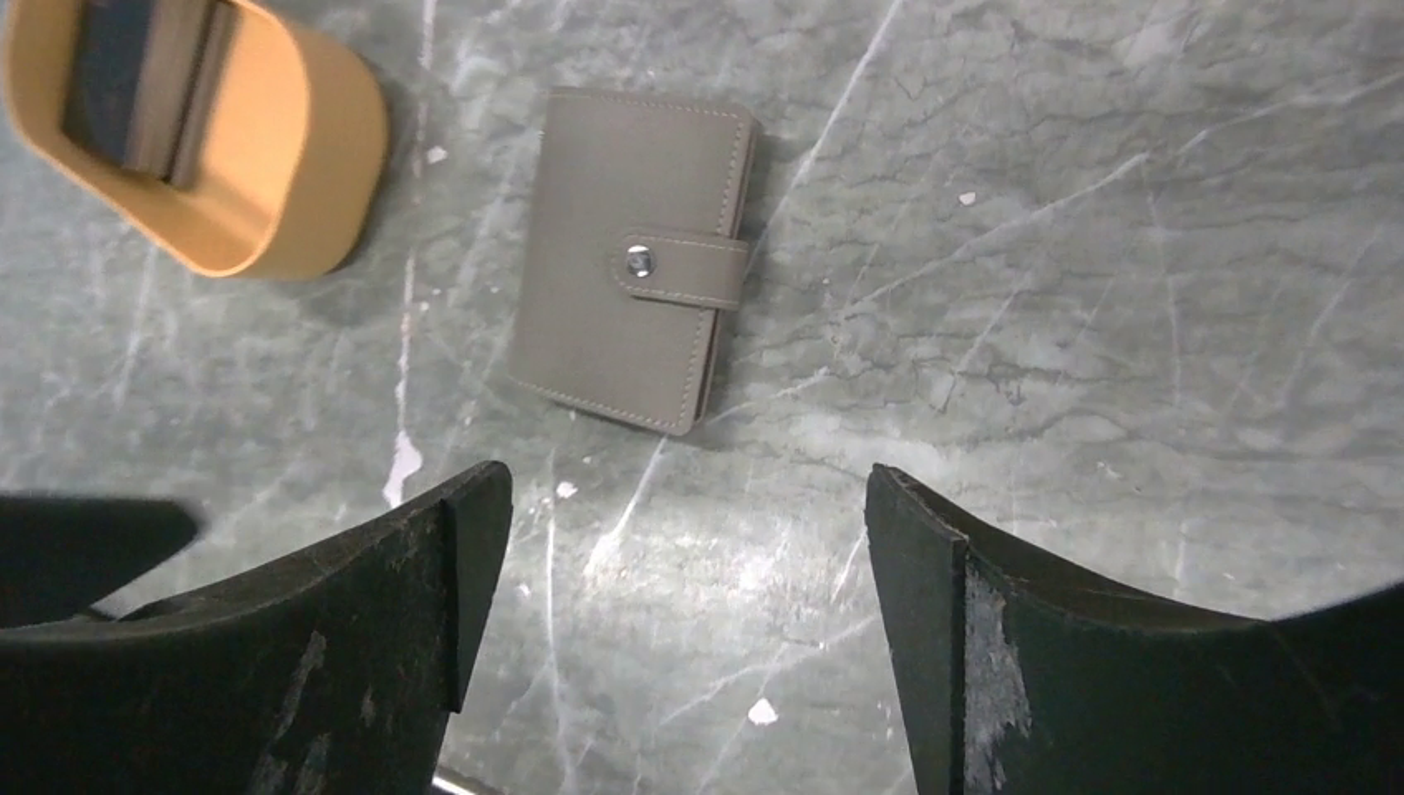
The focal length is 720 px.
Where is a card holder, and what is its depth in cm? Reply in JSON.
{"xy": [636, 252], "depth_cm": 22.8}
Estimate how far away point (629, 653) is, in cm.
26.7
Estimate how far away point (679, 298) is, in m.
0.226
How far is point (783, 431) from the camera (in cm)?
23.8
